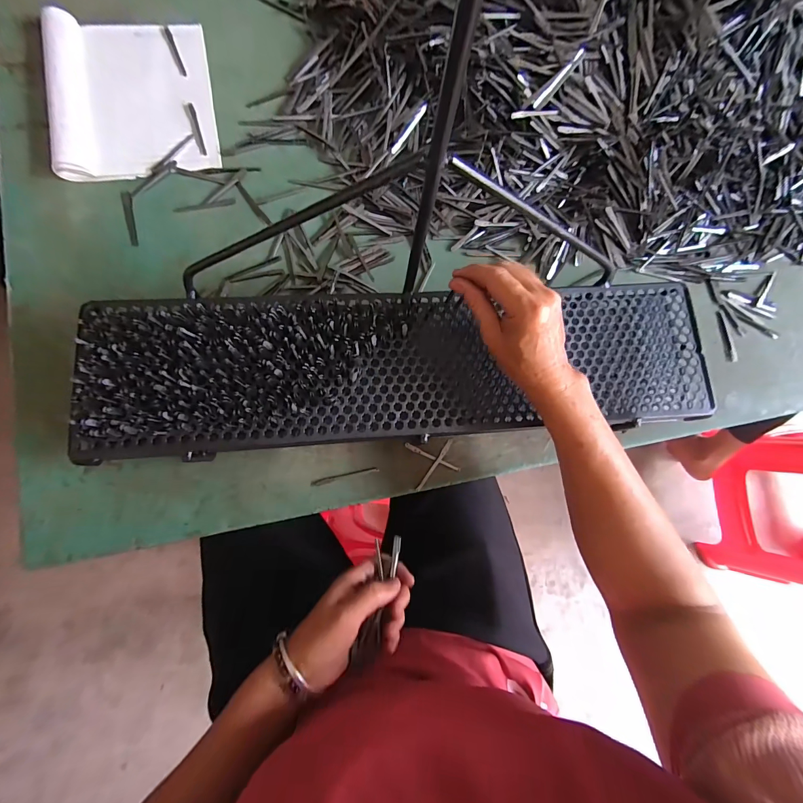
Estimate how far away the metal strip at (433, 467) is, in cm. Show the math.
Edge pixels: (452, 440), (415, 490)
True span ≈ 6.8 cm
Span in the image = sqrt((452 - 415)^2 + (490 - 440)^2) = 62 px
Focal length ≈ 360 px
Depth = focal length * true span / span in the image = 360 * 6.8 / 62 = 39.5 cm
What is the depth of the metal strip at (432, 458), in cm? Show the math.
Edge pixels: (404, 443), (459, 468)
True span ≈ 6.7 cm
Span in the image = sqrt((459 - 404)^2 + (468 - 443)^2) = 60 px
Depth = focal length * true span / span in the image = 360 * 6.7 / 60 = 40.2 cm
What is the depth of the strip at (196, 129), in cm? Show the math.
Edge pixels: (188, 102), (204, 156)
True span ≈ 6.6 cm
Span in the image = sqrt((204 - 188)^2 + (156 - 102)^2) = 56 px
Depth = focal length * true span / span in the image = 360 * 6.6 / 56 = 42.4 cm
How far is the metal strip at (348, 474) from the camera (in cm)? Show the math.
Edge pixels: (310, 484), (377, 467)
True span ≈ 7.4 cm
Span in the image = sqrt((377 - 310)^2 + (484 - 467)^2) = 69 px
Depth = focal length * true span / span in the image = 360 * 7.4 / 69 = 38.6 cm
